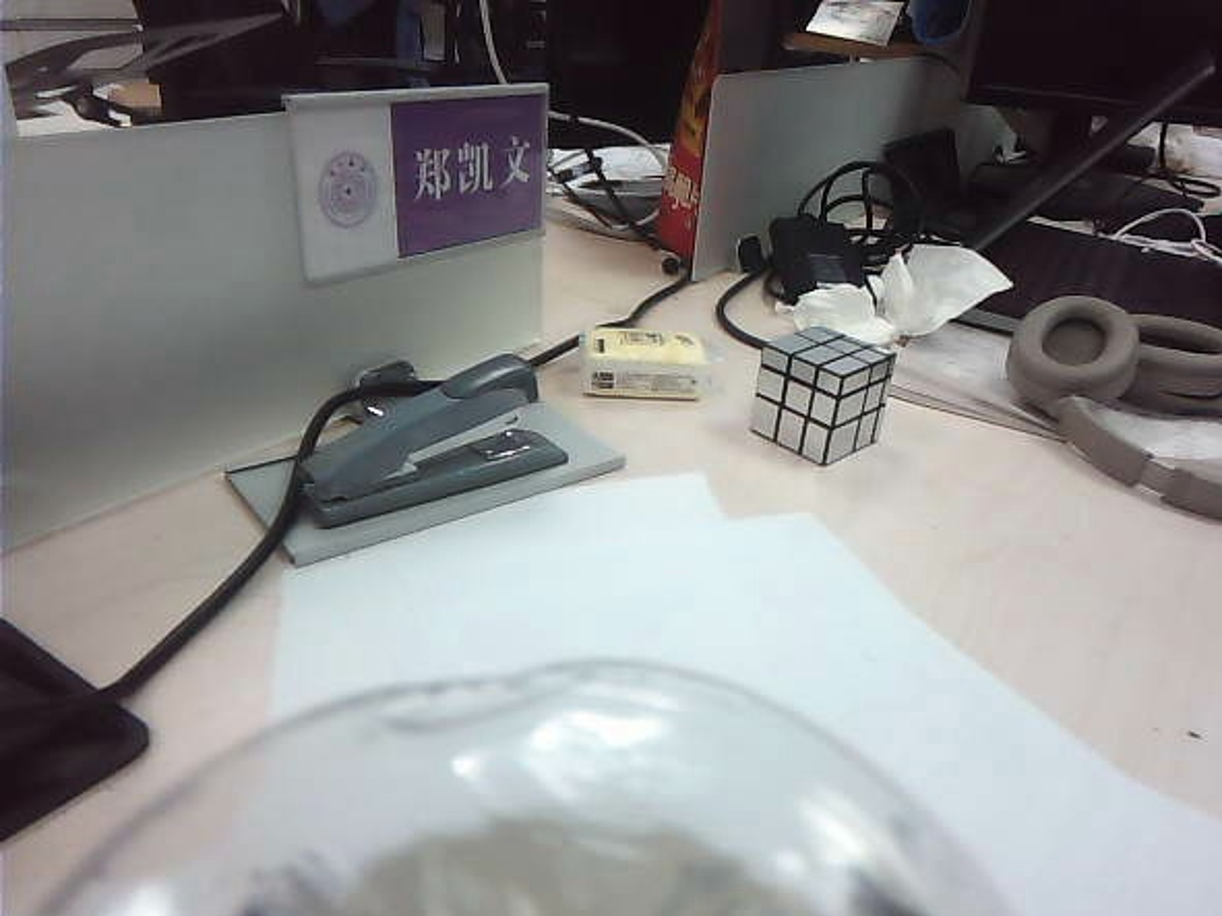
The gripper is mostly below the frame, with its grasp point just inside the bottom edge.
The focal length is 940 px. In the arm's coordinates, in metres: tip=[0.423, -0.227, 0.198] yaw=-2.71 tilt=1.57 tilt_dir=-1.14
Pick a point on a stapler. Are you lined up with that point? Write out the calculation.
Stapler: at (451, 439)
Going straight down, the gripper lands: below the image
Gap right in the image ≈ -0.103 m
Gap up in the image ≈ 0.352 m
Image right, in the arm's axes = (cos(yaw), sin(yaw)) = (cos(-2.71), sin(-2.71)) = (-0.908, -0.418)
Image up, in the arm's axes = (-sin(yaw), cos(yaw)) = (0.418, -0.908)
Move = gap right × image right + gap up × image up = -0.103 × (-0.908, -0.418) + 0.352 × (0.418, -0.908) = (0.241, -0.277) m
New position = tip + move = (0.423, -0.227) + (0.241, -0.277) = (0.664, -0.504) m
Length of the move = √(0.241² + (-0.277)²) = 0.367 m
Lined up (within 0.02 m)? 0.367 ≥ 0.02, so no
